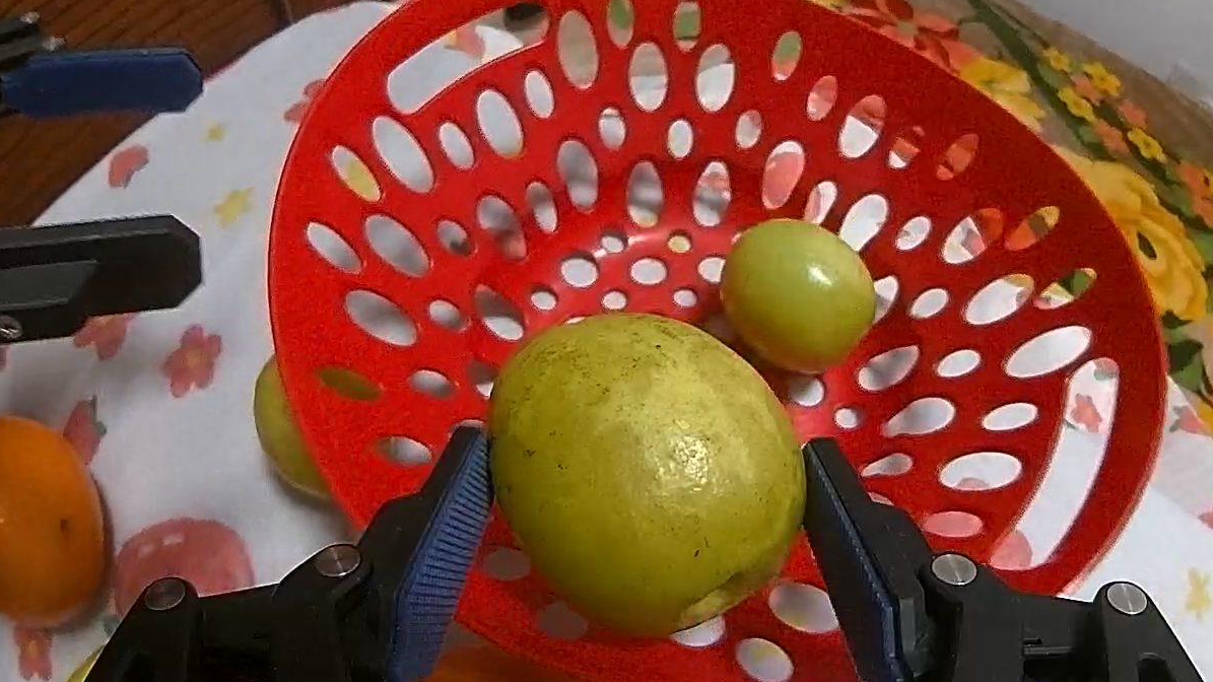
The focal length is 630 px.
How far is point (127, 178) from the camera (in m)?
0.282
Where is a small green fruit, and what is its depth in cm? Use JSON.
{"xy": [800, 292], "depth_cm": 19.6}
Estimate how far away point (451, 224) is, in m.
0.218
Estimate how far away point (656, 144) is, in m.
0.252
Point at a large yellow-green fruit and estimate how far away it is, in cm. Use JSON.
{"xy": [652, 469], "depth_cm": 9.3}
